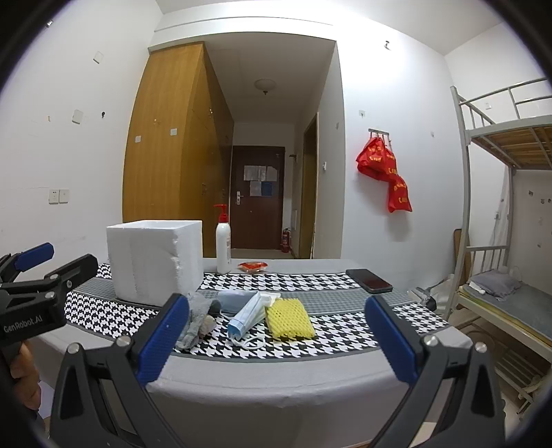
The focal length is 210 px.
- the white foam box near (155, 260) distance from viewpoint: 13.6 inches.
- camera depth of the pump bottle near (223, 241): 22.7 inches.
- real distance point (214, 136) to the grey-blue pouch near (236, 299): 100.3 inches.
